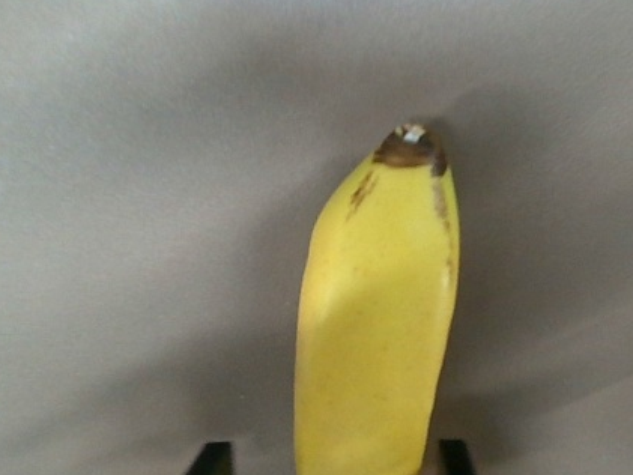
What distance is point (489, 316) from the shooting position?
15.9 cm

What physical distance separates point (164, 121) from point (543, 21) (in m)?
0.09

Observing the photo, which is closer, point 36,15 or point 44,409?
point 36,15

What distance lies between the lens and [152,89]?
14.1 cm

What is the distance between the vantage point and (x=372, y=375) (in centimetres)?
12.9

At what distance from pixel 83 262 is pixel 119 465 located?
6.8cm

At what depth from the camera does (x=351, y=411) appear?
0.434 ft

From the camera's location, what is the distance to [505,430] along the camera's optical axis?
17.3 centimetres

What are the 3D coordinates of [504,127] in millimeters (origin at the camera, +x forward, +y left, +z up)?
(140, -46, 27)

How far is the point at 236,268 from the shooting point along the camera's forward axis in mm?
157

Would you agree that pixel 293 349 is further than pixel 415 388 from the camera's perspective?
Yes

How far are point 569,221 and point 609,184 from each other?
0.01m

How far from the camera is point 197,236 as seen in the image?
0.506ft

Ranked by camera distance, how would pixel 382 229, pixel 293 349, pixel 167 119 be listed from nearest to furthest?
pixel 382 229 < pixel 167 119 < pixel 293 349

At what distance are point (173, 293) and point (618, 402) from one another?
13.4 cm

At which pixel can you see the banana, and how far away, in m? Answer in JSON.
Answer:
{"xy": [378, 364], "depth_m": 0.128}

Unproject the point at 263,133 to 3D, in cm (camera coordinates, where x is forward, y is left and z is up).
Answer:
(14.3, 1.2, 2.5)

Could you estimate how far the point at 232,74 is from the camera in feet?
0.46
